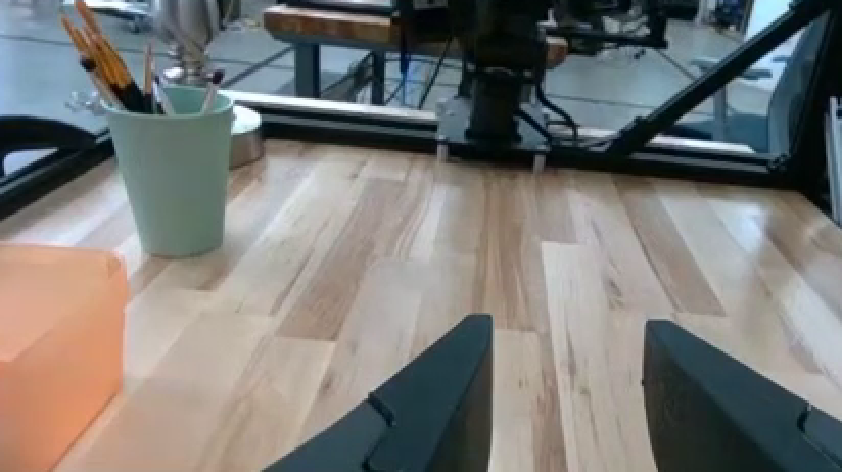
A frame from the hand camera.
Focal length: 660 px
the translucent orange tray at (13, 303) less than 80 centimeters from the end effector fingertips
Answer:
yes
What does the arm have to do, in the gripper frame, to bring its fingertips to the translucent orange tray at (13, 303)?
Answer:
left: 27.4 centimeters, down: 8.9 centimeters, forward: 21.5 centimeters
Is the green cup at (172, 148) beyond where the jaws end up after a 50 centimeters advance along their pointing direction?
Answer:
no
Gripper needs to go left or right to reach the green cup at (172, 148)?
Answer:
left
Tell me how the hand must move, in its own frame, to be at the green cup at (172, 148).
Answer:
left: 23.8 centimeters, down: 3.1 centimeters, forward: 33.4 centimeters
